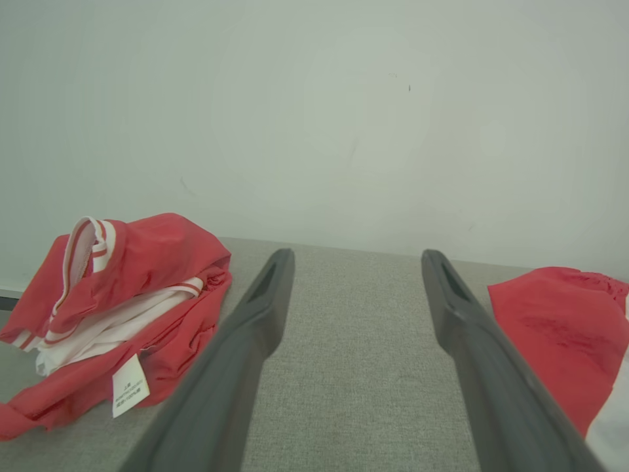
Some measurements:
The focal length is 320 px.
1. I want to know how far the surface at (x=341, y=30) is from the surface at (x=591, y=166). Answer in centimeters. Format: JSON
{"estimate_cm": 54.0}
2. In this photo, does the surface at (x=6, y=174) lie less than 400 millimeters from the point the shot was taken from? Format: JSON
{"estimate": false}
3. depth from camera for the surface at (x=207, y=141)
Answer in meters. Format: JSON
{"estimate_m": 0.615}
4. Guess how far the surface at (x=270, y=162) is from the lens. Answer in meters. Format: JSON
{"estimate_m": 0.620}
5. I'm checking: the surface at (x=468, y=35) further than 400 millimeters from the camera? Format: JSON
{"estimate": true}
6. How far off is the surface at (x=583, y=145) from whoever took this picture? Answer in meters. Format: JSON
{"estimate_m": 0.559}
